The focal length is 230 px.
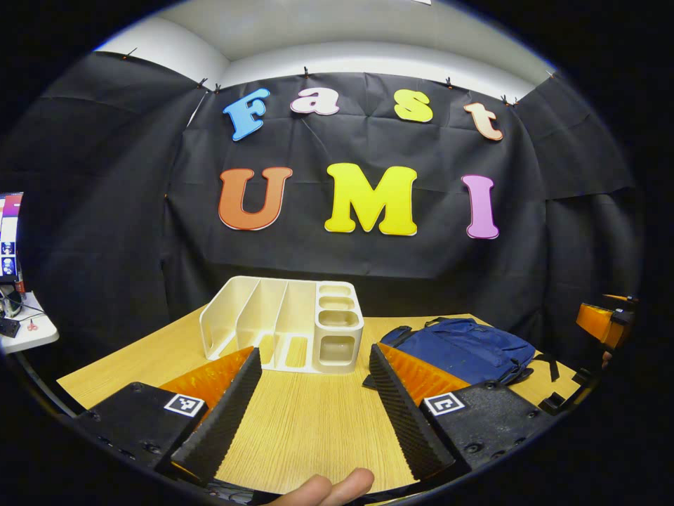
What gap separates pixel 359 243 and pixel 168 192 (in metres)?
0.862

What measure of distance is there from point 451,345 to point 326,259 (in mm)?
524

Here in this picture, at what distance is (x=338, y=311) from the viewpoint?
0.466 metres

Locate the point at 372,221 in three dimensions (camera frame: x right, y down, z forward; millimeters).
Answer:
(130, -129, 798)

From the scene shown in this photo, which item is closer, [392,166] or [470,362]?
[470,362]

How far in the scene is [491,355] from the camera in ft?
1.212

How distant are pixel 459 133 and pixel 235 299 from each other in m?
1.148

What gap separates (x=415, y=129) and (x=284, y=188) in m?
0.635

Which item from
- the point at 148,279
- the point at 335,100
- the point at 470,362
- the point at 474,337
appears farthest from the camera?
the point at 335,100

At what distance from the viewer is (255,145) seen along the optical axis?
0.803m

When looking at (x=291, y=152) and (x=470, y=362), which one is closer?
(x=470, y=362)

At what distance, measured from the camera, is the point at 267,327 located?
0.594m

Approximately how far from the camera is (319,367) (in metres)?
0.412

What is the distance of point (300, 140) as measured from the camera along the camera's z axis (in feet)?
2.639

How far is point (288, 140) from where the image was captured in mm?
805

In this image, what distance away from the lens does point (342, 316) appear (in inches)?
18.46

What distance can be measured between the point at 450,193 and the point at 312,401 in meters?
0.888

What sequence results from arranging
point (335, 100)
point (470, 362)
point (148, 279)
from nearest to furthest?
point (470, 362) < point (148, 279) < point (335, 100)

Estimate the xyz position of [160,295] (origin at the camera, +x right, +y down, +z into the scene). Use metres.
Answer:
(-0.765, 0.210, 0.728)

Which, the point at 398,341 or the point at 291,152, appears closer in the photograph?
the point at 398,341

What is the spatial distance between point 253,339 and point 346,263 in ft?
1.435

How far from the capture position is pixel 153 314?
68.2cm

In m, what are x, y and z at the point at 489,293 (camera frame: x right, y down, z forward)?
(0.613, 0.178, 0.727)
